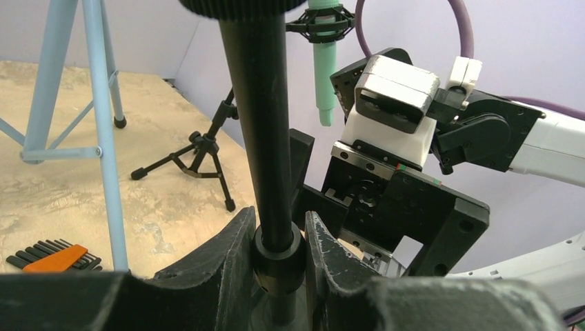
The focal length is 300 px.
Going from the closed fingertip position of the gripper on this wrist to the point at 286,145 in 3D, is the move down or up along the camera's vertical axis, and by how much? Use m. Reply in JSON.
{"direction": "up", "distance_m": 0.030}

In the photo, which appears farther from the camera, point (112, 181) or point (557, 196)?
point (557, 196)

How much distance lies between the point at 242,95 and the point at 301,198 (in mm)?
174

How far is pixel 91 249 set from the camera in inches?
13.34

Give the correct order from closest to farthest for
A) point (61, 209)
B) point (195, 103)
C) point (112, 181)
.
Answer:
point (112, 181), point (61, 209), point (195, 103)

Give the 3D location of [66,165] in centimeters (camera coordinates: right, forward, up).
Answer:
(-32.0, 41.0, 0.1)

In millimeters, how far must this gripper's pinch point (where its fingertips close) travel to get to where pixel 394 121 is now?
92

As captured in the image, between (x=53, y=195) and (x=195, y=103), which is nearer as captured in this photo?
(x=53, y=195)

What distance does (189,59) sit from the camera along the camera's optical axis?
2.718 feet

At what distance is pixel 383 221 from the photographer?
0.220m

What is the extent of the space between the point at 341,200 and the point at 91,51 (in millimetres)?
254

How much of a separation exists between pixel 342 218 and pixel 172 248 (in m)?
0.273

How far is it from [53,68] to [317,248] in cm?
34.9

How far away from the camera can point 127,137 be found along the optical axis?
0.530 metres

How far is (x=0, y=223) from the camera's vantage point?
1.017ft

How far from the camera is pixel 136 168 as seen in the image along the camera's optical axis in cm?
48.1

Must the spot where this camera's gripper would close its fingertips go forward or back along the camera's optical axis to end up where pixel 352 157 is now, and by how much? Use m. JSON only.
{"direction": "forward", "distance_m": 0.064}

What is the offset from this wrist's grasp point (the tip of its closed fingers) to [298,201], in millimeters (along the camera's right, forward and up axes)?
(9, 80, -2)

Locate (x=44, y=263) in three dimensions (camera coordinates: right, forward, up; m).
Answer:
(-0.249, 0.291, -0.095)

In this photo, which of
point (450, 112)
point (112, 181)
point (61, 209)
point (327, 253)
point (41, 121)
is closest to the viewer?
point (327, 253)

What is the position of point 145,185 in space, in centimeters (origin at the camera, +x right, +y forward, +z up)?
(-23.5, 46.4, -2.9)

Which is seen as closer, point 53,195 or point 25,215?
point 25,215

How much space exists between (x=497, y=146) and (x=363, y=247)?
138 millimetres

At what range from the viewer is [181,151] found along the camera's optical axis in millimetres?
480

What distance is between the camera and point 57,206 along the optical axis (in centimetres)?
35.7

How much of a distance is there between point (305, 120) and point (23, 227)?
0.534 meters

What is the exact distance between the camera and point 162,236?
0.406 meters
